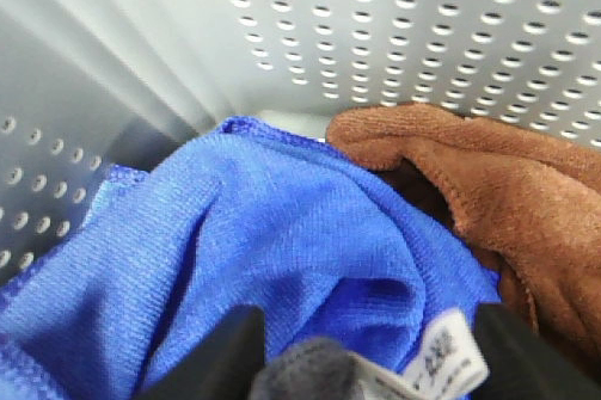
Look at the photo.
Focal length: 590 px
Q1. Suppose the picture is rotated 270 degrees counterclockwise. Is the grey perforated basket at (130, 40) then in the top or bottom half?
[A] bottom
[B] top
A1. B

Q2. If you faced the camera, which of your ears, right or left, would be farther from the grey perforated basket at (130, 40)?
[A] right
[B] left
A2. B

